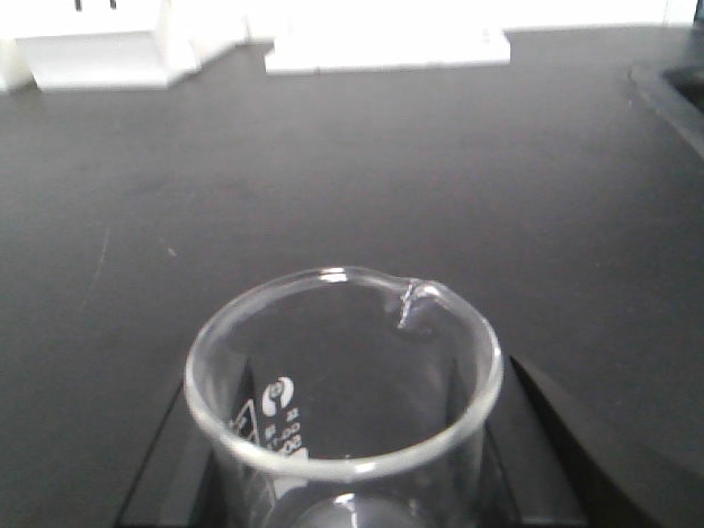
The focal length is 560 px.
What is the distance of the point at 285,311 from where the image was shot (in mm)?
120

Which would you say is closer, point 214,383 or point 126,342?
point 214,383

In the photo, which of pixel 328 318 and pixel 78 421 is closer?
pixel 328 318

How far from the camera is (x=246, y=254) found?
0.258 meters

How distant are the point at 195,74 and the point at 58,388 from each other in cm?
41.4

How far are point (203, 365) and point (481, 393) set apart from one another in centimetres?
4.7

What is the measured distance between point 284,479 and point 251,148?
320 mm

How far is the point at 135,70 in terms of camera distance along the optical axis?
0.499 m

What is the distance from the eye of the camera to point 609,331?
193 millimetres

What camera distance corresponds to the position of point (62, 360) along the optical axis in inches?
8.08

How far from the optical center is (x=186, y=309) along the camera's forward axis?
0.740ft

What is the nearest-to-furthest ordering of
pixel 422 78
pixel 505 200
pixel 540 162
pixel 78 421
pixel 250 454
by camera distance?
pixel 250 454, pixel 78 421, pixel 505 200, pixel 540 162, pixel 422 78

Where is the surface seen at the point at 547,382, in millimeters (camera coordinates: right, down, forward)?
(34, 21, 99)

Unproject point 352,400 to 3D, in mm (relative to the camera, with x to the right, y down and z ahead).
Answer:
(0, 28, 119)

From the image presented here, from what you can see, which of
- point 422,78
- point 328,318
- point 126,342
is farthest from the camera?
point 422,78

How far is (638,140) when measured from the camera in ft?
1.105

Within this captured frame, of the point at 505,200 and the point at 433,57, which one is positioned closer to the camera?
the point at 505,200

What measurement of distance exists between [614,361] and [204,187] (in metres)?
0.237

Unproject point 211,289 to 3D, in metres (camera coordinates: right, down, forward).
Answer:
(-0.059, 0.011, 0.236)

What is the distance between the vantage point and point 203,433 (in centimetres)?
8.5

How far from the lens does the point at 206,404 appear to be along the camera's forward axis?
0.090 metres

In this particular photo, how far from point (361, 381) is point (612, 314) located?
12.2 cm

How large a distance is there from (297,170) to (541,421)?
0.870 feet
